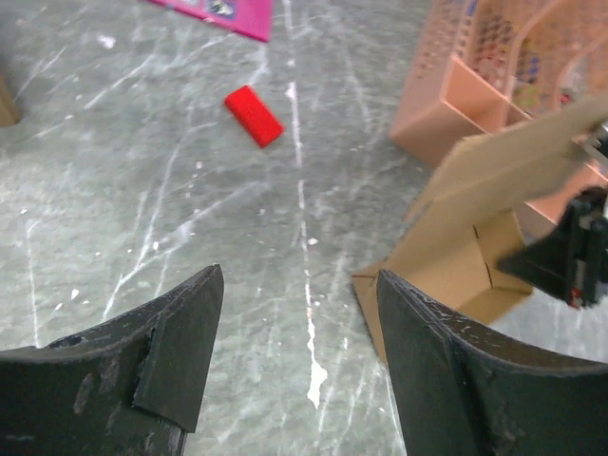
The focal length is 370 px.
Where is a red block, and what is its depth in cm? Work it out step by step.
Position in the image: (243, 102)
Edges: (234, 92), (274, 140)
Span in pixels = √((274 − 234)² + (140 − 92)²) = 62 px
True span ≈ 5.8 cm
Distance from the camera = focal length × true span ÷ span in pixels = 370 × 5.8 ÷ 62 = 34.6 cm
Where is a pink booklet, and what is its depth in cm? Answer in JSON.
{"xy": [248, 18], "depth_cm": 39.1}
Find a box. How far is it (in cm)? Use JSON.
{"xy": [463, 218], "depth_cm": 31.3}
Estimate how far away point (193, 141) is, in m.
0.341
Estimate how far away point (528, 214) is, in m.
0.474
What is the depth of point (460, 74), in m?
0.400
